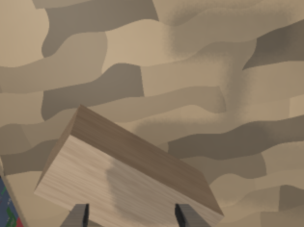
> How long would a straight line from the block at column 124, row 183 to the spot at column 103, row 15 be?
Approximately 0.126 meters
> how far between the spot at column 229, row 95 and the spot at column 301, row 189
Approximately 0.131 meters
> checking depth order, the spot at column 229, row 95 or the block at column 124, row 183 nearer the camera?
The block at column 124, row 183
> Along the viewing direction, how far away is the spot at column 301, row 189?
Approximately 0.292 meters
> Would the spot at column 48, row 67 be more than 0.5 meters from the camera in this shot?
No
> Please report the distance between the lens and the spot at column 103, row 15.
Approximately 0.203 meters
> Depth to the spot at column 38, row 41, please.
Approximately 0.203 meters
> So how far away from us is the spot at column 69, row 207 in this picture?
Approximately 0.198 meters
